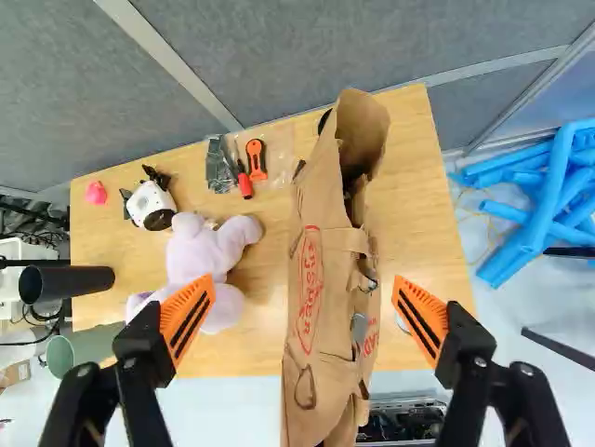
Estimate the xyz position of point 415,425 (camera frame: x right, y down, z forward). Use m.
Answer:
(0.463, 0.820, 0.934)

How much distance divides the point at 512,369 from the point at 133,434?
0.532ft

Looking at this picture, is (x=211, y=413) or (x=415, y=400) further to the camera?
(x=211, y=413)

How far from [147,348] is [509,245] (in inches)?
51.31

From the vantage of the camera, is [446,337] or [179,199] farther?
[179,199]

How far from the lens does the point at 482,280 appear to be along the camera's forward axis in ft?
3.45

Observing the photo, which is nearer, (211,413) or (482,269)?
(482,269)

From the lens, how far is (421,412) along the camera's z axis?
96.9 cm

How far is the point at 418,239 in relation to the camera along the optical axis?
46.9cm

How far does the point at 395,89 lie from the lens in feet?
1.68

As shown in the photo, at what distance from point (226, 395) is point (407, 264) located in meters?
1.33

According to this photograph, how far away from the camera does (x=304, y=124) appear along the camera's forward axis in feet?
1.79

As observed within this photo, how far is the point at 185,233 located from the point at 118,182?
406mm

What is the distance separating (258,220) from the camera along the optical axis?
546 millimetres

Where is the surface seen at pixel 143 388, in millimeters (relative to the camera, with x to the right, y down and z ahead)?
(-69, 66, 93)

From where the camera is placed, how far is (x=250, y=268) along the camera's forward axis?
0.54 metres

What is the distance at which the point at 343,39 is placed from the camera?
40.8 cm
